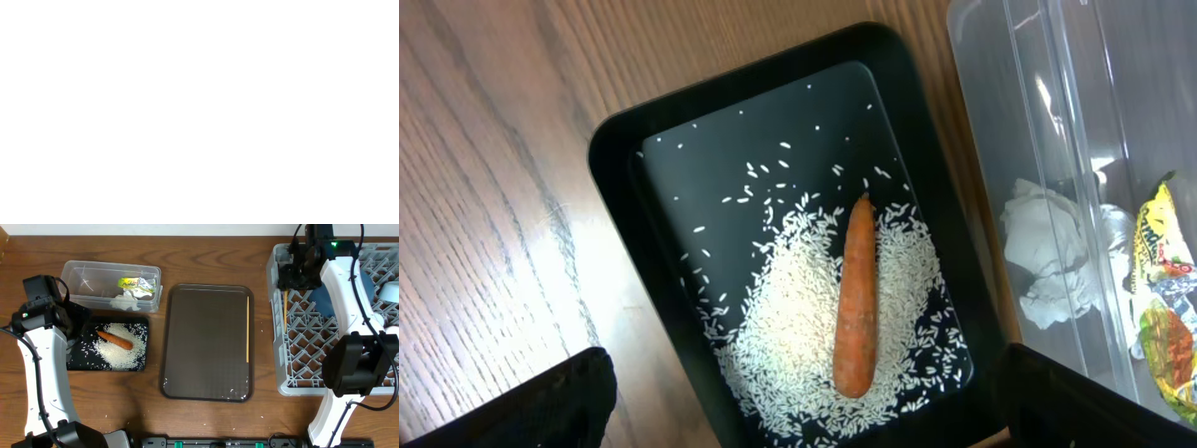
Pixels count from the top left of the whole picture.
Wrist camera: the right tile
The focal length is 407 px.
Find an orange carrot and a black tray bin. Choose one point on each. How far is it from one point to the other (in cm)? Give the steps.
Orange carrot: at (856, 298), depth: about 25.6 cm
Black tray bin: at (625, 150), depth: about 24.3 cm
Difference across the image: about 16.9 cm
Depth difference = 25.6 - 24.3 = 1.3 cm
Total distance = sqrt(difference across the image^2 + depth difference^2) = sqrt(16.9^2 + 1.3^2) = 16.9 cm
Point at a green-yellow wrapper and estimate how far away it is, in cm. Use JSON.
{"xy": [1159, 287], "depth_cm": 26.4}
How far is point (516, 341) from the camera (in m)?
0.256
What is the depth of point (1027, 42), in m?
0.204
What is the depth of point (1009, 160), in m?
0.283
